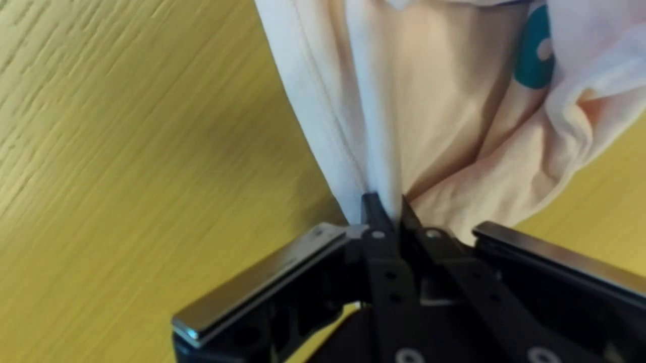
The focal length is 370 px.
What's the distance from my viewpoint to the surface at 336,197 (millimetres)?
179 millimetres
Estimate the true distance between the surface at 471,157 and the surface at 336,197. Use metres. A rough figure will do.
0.07 metres
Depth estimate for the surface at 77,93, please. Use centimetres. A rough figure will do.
15 centimetres
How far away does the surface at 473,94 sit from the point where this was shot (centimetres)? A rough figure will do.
18 centimetres
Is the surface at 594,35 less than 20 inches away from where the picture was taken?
yes
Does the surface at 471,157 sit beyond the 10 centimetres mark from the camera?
yes
